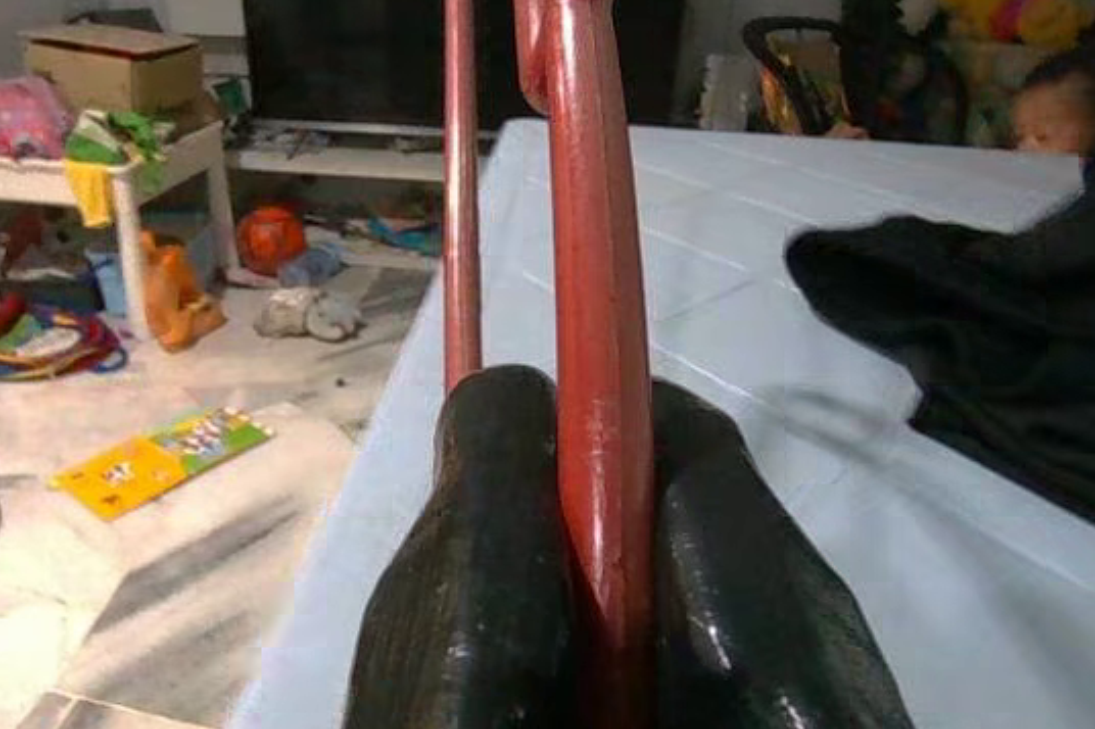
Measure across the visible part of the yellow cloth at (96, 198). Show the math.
Real size ≈ 12.3 cm
Edge pixels: (83, 162), (106, 223)
Size in pixels = √((106 − 83)² + (223 − 162)²) = 65 px
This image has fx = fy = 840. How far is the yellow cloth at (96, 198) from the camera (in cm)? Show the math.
Depth = focal length × real size / size in pixels = 840 × 12.3 / 65 = 159.0 cm
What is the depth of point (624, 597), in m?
0.064
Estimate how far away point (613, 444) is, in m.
0.068
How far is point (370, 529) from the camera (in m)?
0.238
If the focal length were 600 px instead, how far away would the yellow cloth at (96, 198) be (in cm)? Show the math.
Depth = focal length × real size / size in pixels = 600 × 12.3 / 65 = 113.5 cm
